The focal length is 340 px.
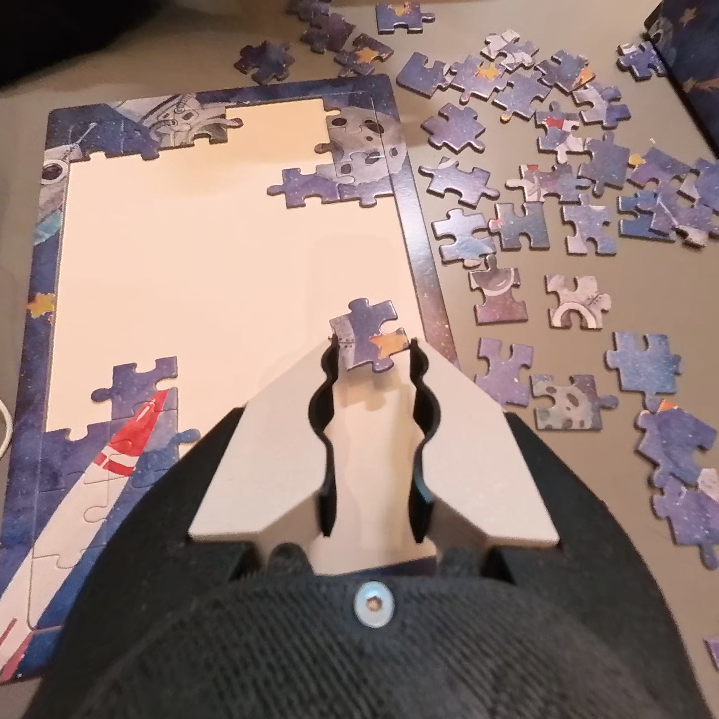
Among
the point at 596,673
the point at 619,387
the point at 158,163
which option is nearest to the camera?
the point at 596,673

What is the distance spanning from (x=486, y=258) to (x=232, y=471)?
0.169 m

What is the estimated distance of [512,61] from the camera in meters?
0.230

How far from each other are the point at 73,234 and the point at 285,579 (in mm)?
232

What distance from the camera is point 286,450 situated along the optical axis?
0.081 metres

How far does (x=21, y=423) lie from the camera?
6.62 inches

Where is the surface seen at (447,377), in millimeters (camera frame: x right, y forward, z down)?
(28, 105, 6)

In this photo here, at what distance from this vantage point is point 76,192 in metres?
0.209

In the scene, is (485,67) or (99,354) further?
(485,67)

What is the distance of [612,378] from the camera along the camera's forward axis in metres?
0.163

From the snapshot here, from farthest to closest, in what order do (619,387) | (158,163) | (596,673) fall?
1. (158,163)
2. (619,387)
3. (596,673)

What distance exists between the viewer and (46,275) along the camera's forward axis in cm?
19.3

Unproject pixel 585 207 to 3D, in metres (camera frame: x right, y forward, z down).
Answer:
(0.133, 0.193, -0.088)

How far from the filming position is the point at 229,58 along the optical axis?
0.784 ft

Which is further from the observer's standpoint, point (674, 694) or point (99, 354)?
point (99, 354)

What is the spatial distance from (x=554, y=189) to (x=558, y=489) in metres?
0.197

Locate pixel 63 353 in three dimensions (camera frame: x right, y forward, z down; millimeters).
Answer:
(-147, 178, -2)

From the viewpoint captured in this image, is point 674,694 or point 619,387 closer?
point 674,694

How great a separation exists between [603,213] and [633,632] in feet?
0.708

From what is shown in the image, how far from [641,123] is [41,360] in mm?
372

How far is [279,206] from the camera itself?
0.202 meters

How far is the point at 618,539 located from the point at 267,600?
0.204ft

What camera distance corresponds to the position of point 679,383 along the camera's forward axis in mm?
160
